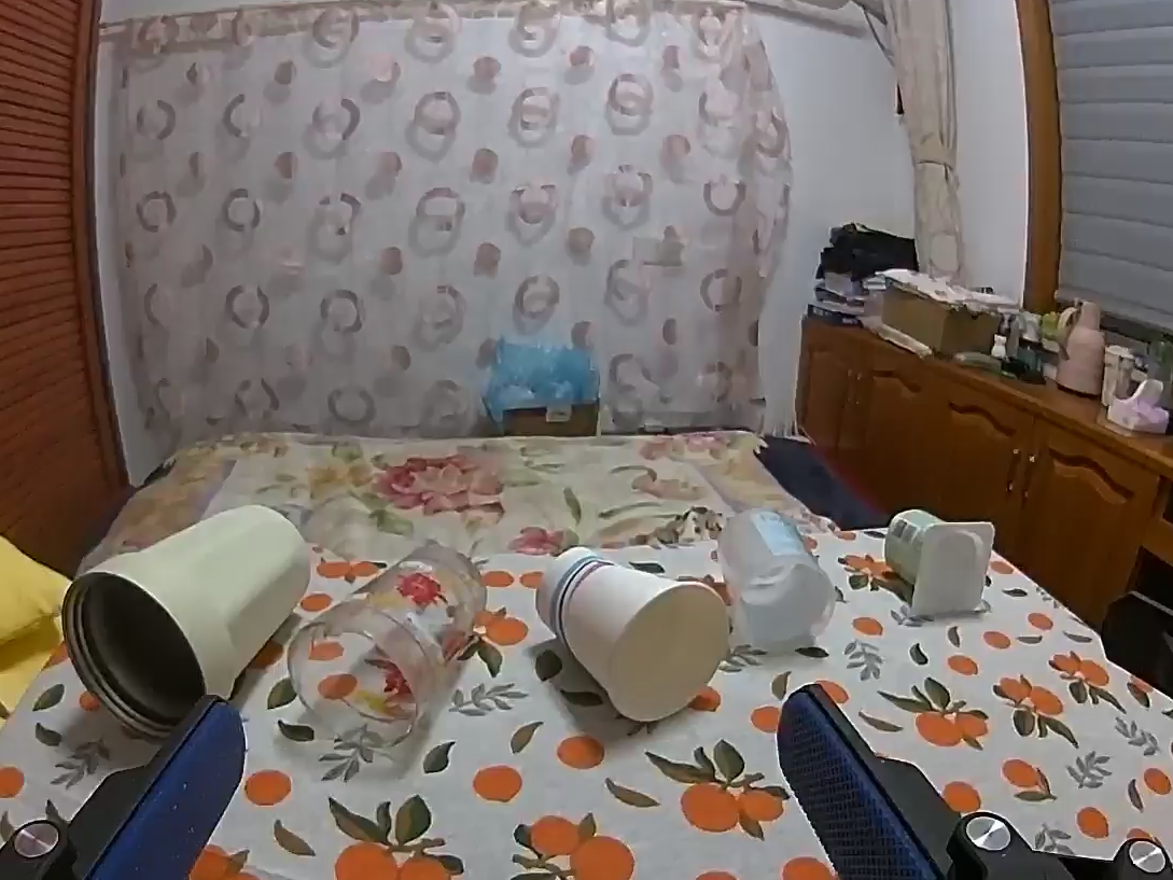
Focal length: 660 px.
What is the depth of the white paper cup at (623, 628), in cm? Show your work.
Physical size: about 5.9 cm
Endpoints: (581, 664), (681, 581)
Apparent size = sqrt((681 - 581)^2 + (664 - 581)^2) = 130 px
Distance from the camera = focal length * physical size / apparent size = 660 * 5.9 / 130 = 30.0 cm
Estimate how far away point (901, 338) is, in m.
1.684
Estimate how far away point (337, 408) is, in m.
2.186
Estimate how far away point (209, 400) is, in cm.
211.5
